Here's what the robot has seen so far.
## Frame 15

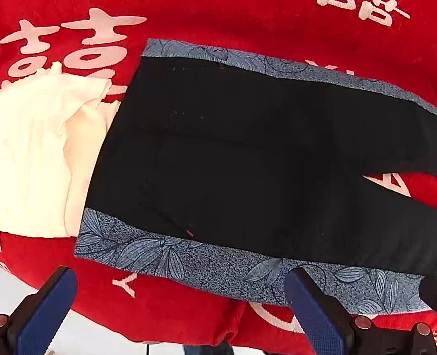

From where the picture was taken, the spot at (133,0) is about 37.9 cm away.
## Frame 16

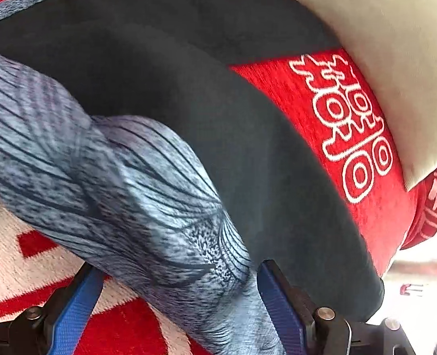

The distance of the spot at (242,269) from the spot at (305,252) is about 6.3 cm.
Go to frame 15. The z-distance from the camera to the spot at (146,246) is 29.2 cm.
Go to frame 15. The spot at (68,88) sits 38.2 cm from the camera.
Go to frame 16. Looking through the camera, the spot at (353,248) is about 15.5 cm away.
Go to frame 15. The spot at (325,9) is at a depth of 33.7 cm.
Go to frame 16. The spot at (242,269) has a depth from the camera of 10.9 cm.
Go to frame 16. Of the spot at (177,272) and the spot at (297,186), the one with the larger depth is the spot at (297,186).
